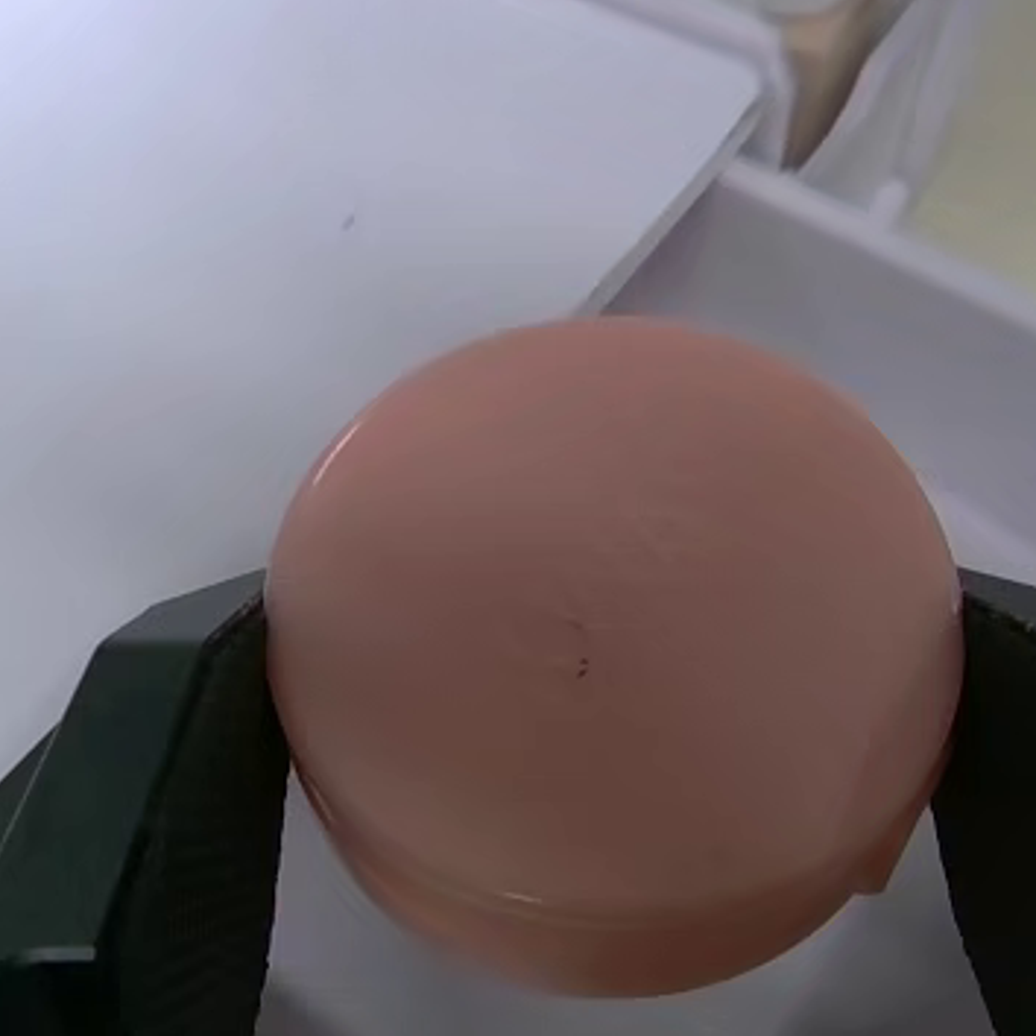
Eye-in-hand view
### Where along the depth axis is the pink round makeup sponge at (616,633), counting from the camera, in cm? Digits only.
7.8

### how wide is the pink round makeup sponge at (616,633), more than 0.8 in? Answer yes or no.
Yes.

